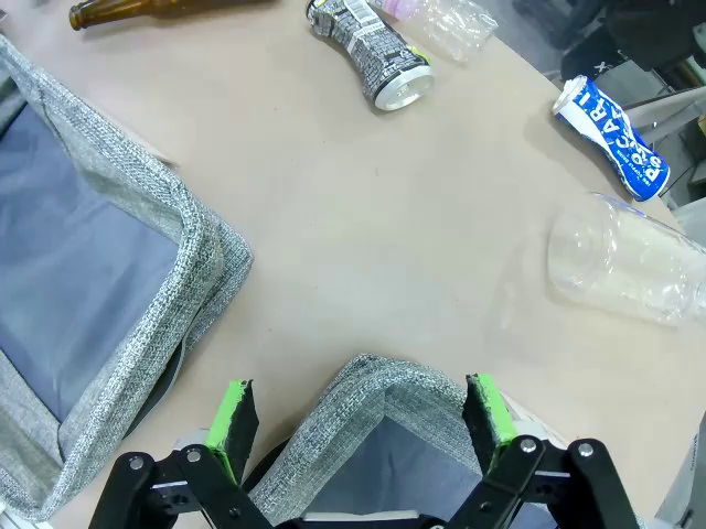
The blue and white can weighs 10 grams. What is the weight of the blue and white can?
10 grams
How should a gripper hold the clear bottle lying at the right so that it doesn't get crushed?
Gently, around its body
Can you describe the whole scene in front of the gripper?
Several empty-looking drink containers, including crumpled cans and bottles, lie scattered on a flat surface. Two grey woven fabric bins with smooth linings sit at the left and the bottom. The black gripper with green-tipped fingers reaches in from the bottom edge.
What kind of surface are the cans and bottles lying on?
They are lying on a smooth, light tan tabletop.
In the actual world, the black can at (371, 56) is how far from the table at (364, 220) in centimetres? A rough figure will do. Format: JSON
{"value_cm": 12}
